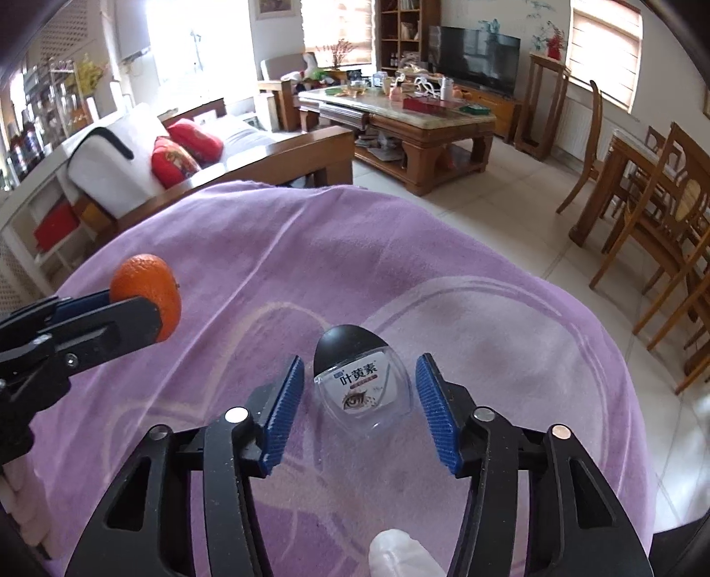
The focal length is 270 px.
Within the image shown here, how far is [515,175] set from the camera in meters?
1.733

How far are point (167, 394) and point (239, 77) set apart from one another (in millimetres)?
3445

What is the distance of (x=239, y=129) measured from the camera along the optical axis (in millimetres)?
1489

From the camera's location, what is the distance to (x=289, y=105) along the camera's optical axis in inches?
81.18

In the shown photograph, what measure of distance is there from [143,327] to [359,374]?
81mm

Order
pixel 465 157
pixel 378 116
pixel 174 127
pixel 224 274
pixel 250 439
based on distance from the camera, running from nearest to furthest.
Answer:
pixel 250 439, pixel 224 274, pixel 174 127, pixel 378 116, pixel 465 157

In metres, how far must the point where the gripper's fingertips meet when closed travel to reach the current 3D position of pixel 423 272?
0.064

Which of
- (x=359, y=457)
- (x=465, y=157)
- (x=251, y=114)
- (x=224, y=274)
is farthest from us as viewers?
(x=251, y=114)

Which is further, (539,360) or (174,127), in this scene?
(174,127)

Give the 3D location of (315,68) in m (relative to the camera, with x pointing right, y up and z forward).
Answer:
(-0.458, 2.612, 2.288)

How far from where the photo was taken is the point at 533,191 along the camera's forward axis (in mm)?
1598

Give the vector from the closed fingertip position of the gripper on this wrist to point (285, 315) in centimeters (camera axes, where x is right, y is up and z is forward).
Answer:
(-3.7, 2.8, 0.7)

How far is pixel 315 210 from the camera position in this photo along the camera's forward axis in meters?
0.180

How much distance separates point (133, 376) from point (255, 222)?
0.131 metres

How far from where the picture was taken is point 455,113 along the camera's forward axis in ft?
4.213

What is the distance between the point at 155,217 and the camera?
0.205m

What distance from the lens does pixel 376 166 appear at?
62.92 inches

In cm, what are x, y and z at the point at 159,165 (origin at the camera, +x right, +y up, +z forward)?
(-61.5, 41.6, 62.3)

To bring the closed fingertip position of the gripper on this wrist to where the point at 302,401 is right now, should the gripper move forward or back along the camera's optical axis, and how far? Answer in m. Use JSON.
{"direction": "back", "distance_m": 0.022}

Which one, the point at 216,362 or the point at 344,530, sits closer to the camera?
the point at 344,530

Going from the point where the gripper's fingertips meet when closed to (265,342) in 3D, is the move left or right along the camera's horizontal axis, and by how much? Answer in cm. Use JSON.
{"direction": "left", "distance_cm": 4.5}

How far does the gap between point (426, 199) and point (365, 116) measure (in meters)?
0.622

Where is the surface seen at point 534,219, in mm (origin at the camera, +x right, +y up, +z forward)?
(1098, 483, 1382)

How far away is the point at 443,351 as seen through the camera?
0.390 feet

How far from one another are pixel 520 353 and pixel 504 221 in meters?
1.531

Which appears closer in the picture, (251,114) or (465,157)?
(465,157)

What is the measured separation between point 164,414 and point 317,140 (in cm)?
78.0
